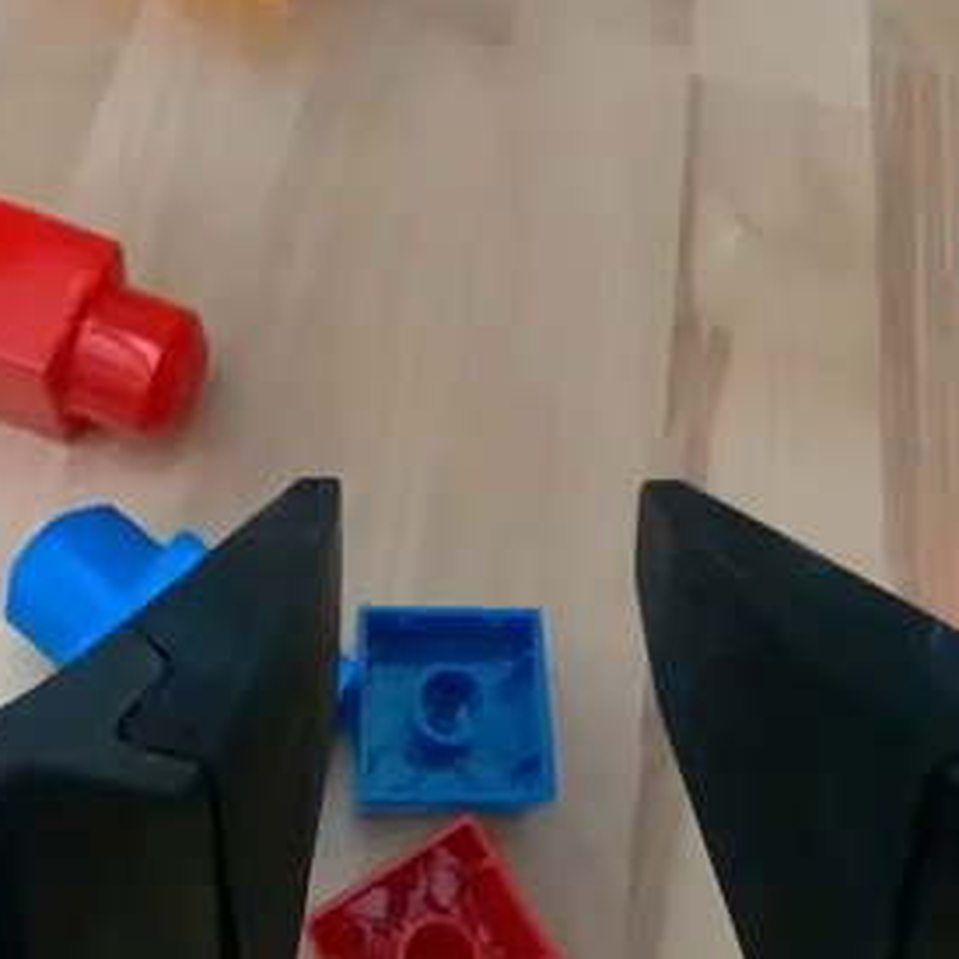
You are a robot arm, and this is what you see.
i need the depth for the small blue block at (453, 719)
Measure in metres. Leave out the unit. 0.191
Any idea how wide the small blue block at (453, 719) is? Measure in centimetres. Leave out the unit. 3.1
